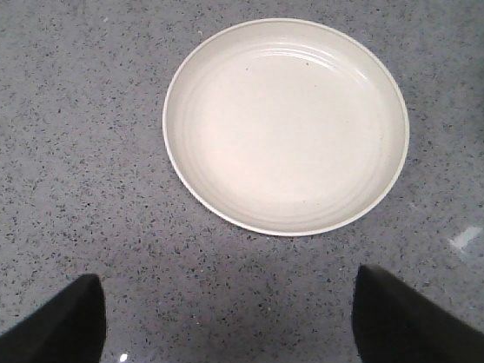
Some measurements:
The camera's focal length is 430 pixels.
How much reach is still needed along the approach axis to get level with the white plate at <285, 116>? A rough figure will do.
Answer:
About 0.26 m.
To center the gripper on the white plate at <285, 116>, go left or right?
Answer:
Easy: right.
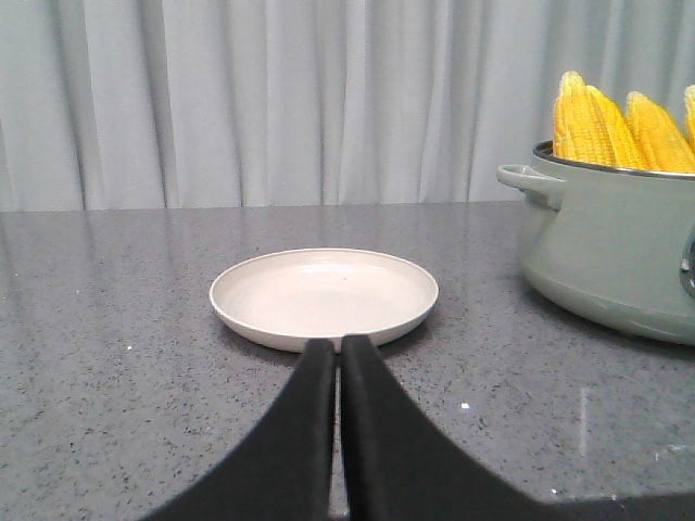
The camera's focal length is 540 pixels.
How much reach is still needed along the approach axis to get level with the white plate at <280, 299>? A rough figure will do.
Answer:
About 0.33 m.
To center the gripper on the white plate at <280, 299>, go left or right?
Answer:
Easy: left.
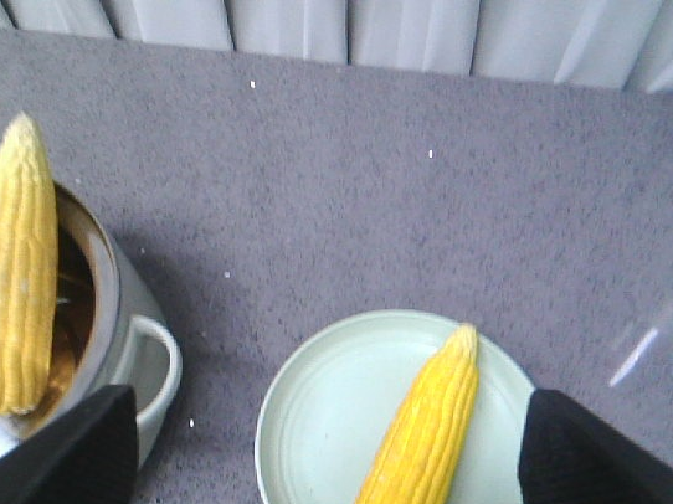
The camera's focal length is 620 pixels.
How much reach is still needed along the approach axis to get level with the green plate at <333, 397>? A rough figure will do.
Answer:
About 0.28 m.
